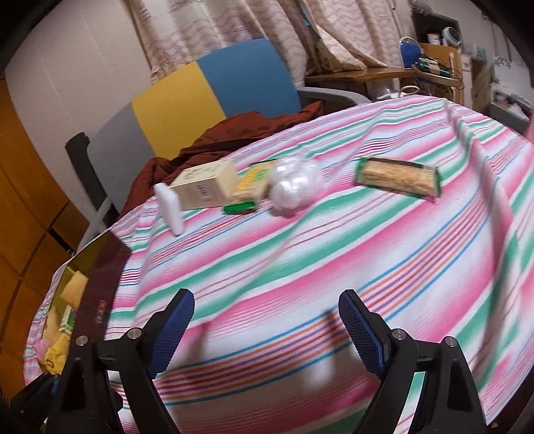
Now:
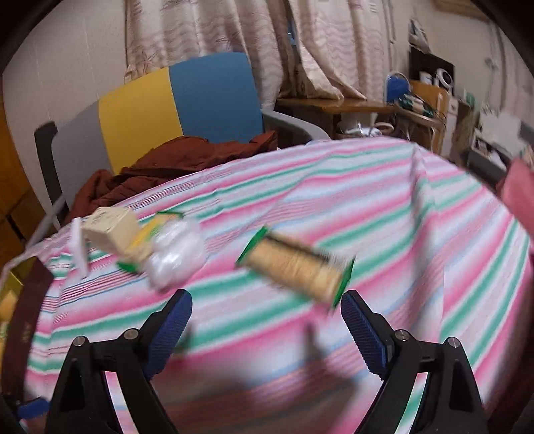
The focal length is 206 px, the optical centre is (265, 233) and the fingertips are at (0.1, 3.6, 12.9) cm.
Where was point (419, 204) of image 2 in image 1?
[464, 135]
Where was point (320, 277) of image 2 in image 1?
[422, 177]
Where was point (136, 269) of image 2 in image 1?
[254, 204]
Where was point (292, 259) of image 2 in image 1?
[397, 169]
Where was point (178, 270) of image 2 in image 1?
[307, 191]
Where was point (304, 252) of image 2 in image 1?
[403, 164]
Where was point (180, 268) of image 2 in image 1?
[308, 189]
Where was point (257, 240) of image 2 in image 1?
[363, 163]
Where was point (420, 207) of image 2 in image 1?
[465, 137]
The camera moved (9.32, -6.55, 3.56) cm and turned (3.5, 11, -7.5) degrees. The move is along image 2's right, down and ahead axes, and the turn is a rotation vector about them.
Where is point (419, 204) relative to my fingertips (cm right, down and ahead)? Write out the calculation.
Same point in image 1: (464, 135)
Lens distortion: too large to triangulate
Depth: about 21.2 cm
Right of the camera: about 20.1 cm
Down from the camera: about -3.8 cm
From the fingertips = (right, down, depth) - fingertips = (20.1, -3.8, 21.2) - (0.1, 3.6, 12.9) = (20.0, -7.4, 8.3) cm
If I closed now, would that point be between the fingertips? no
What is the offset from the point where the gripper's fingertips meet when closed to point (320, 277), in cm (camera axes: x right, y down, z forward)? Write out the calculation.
Same point in image 1: (422, 177)
Lens distortion: too large to triangulate
Depth: about 16.4 cm
Right of the camera: about 4.6 cm
Down from the camera: about 3.7 cm
From the fingertips = (right, down, depth) - fingertips = (4.6, 3.7, 16.4) - (0.1, 3.6, 12.9) = (4.5, 0.1, 3.5) cm
If I closed now, would that point be between the fingertips? no
